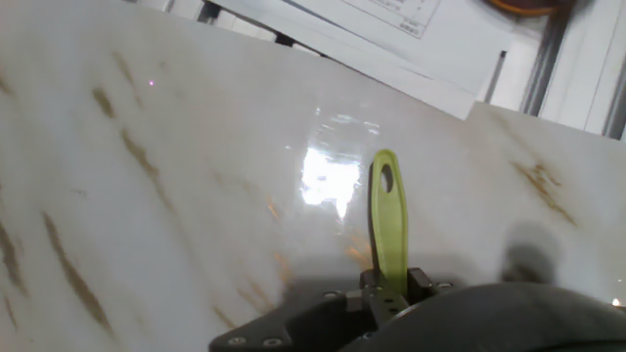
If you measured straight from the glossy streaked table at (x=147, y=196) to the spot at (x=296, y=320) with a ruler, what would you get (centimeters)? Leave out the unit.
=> 14.3
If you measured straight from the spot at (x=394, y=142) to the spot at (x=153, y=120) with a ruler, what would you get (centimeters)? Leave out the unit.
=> 12.9
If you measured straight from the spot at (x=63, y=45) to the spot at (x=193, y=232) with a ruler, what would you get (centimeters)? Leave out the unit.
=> 12.6
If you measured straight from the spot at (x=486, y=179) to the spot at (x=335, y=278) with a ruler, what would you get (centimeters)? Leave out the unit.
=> 9.4
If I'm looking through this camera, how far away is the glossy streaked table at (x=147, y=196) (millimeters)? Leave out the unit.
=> 232
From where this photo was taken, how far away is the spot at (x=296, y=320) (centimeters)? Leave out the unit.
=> 12.0
